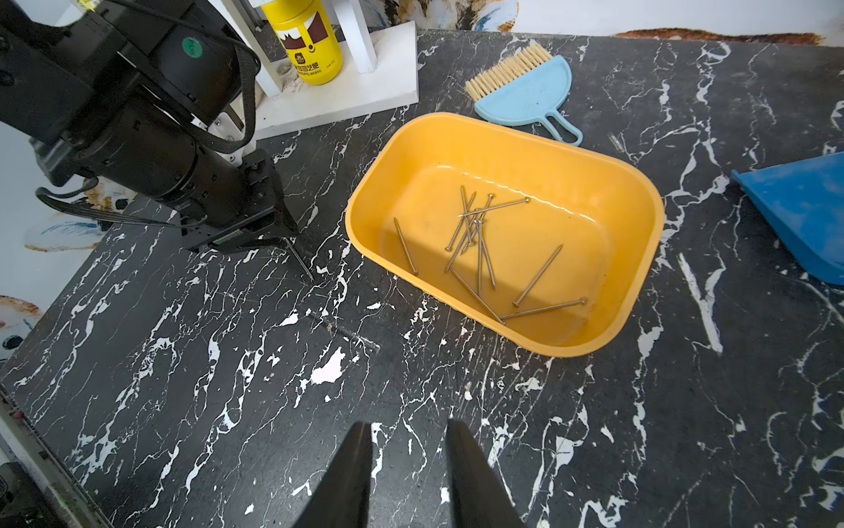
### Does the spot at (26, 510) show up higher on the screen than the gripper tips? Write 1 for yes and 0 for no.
0

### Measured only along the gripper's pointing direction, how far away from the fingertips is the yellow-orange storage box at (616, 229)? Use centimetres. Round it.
19 centimetres

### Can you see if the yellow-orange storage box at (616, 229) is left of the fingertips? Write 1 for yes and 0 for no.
0

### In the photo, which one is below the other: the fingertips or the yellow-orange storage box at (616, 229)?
the fingertips

